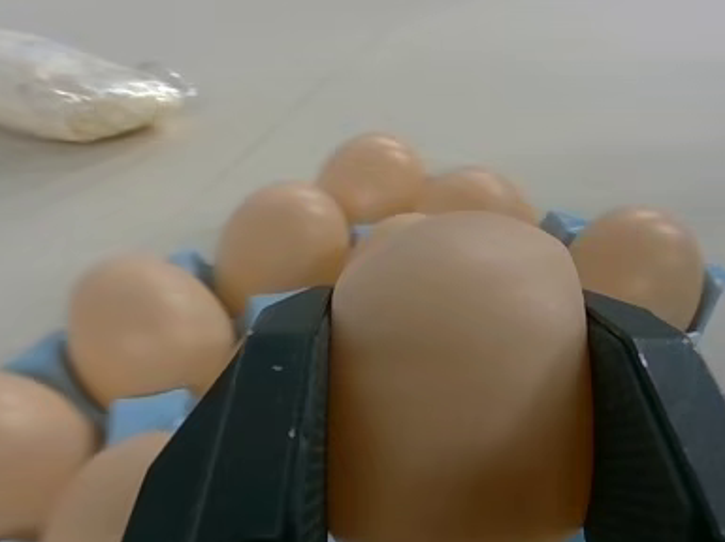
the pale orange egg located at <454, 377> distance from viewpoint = 8.5 centimeters
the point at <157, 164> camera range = 35.9 centimeters
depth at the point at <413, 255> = 9.3 centimeters
